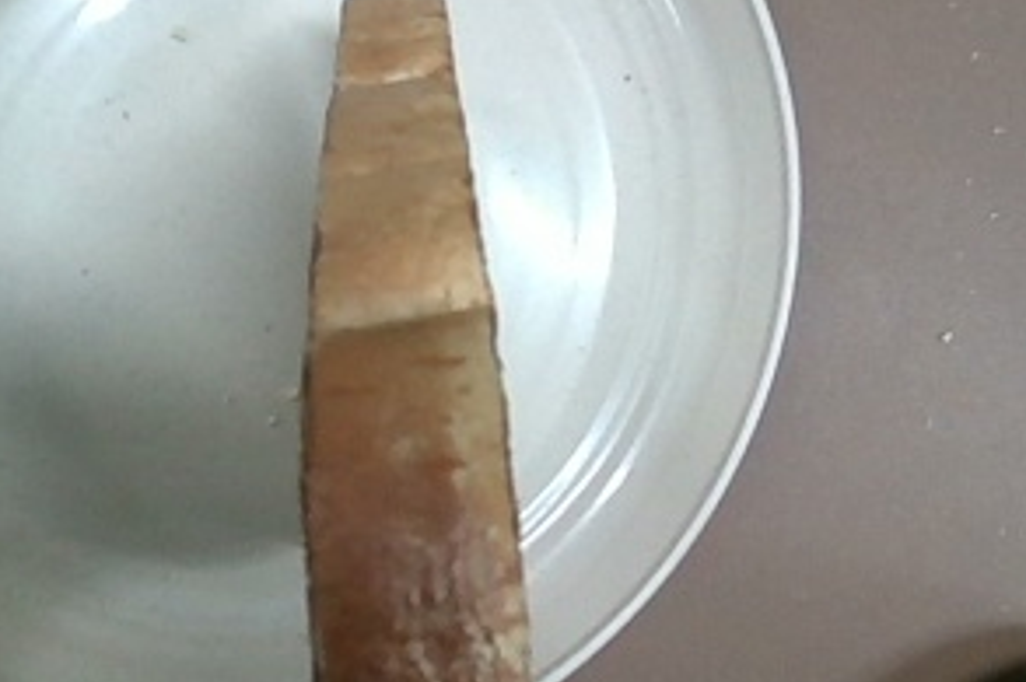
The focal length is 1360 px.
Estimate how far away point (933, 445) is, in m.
0.363
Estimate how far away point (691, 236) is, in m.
0.292
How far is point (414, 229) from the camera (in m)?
0.132
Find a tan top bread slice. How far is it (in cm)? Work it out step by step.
Pixel: (407, 473)
Opposite edges: (309, 553), (515, 537)
Size in pixels = sqrt((515 - 309)^2 + (553 - 537)^2) = 207 px
Physical size: about 1.7 cm
Distance = focal length * physical size / size in pixels = 1360 * 1.7 / 207 = 11.2 cm
